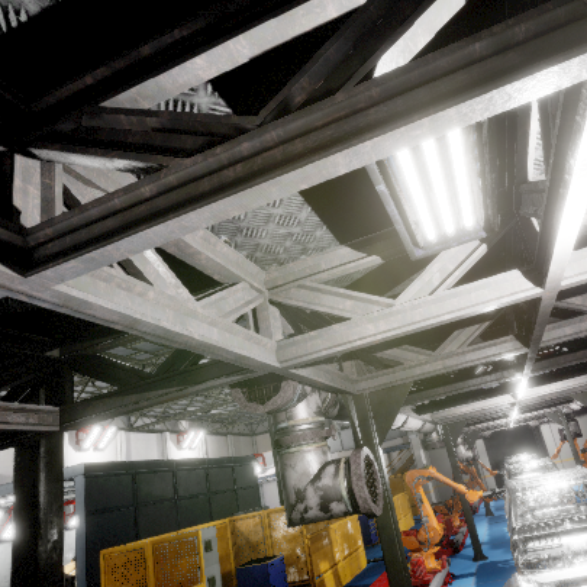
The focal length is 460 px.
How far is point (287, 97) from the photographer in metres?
1.51

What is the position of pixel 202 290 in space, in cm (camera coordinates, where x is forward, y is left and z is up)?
(391, 72, 1)

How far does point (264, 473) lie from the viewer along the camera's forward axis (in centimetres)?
2857

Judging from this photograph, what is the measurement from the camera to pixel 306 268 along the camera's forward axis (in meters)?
3.67

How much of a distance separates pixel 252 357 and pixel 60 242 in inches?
61.4

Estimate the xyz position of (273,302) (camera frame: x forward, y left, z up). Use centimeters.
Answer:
(378, 15, -8)

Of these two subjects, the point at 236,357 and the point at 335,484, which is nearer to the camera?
the point at 236,357

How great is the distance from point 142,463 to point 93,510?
7.82 ft

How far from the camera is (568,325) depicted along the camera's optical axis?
14.7 feet

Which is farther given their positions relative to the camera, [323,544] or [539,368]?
[323,544]

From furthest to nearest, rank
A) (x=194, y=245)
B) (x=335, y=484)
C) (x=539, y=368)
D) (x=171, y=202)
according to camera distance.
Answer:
(x=539, y=368) → (x=335, y=484) → (x=194, y=245) → (x=171, y=202)

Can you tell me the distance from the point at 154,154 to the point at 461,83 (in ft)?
3.35

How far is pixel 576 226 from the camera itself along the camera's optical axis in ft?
6.68

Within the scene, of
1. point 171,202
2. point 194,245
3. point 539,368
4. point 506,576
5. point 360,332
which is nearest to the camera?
point 171,202

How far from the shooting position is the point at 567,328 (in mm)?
4482

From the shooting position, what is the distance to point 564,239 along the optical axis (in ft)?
7.05

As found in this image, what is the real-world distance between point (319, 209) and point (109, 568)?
783 centimetres

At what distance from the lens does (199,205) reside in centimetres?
151

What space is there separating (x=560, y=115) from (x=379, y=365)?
17.7 feet

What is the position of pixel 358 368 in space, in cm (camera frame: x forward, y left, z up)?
(568, -83, -95)

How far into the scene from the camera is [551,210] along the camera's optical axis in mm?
2181

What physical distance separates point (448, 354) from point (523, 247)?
2046 mm
